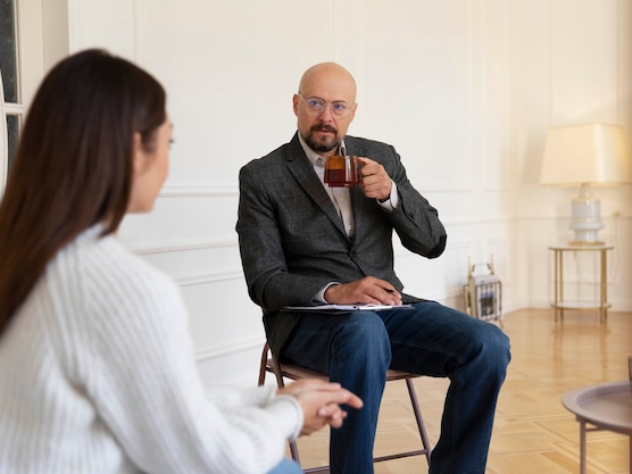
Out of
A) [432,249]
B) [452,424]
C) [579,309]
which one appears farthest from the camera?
[579,309]

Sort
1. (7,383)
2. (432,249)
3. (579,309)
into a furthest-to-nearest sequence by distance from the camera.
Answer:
(579,309)
(432,249)
(7,383)

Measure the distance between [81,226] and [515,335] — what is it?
4.68 meters

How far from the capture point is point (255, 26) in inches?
151

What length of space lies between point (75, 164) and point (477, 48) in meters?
5.23

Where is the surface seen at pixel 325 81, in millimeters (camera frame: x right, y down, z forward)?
(32, -515, 2640)

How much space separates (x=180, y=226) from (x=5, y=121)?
0.88 m

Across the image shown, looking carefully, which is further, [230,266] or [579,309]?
[579,309]

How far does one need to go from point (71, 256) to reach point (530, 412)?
114 inches

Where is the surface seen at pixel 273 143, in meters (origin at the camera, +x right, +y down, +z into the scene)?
(-0.21, -0.46, 3.95)

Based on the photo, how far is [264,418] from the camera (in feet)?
4.04

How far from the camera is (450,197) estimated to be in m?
5.66

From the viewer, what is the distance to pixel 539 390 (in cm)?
394

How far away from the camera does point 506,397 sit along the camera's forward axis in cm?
383

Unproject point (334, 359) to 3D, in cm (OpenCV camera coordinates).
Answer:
(5, 33, 216)

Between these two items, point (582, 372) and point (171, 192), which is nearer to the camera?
point (171, 192)

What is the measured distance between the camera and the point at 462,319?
2334 mm

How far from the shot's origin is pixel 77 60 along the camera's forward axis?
3.78ft

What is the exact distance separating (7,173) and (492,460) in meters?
2.06

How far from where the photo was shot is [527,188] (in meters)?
6.55

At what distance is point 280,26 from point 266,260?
1896 millimetres

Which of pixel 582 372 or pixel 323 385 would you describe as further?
pixel 582 372

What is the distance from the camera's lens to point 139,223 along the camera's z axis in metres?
3.30
